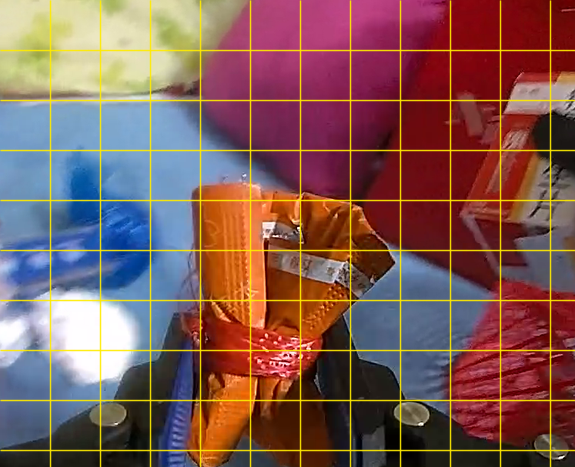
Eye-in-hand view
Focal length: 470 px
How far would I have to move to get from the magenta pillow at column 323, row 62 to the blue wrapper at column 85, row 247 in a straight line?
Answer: Around 36.7 cm.
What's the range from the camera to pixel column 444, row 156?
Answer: Around 44.9 cm.
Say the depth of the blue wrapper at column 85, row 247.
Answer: Around 29.1 cm.
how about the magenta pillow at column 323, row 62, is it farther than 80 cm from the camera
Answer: No.
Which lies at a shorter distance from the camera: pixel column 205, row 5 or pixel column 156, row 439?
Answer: Pixel column 156, row 439.
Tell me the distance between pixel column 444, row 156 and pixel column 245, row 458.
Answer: Around 33.4 cm.
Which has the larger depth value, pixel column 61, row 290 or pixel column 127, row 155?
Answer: Pixel column 127, row 155.
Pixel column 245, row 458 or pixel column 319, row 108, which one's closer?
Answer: Pixel column 245, row 458.
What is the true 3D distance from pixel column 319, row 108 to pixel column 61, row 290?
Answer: Around 37.3 cm.
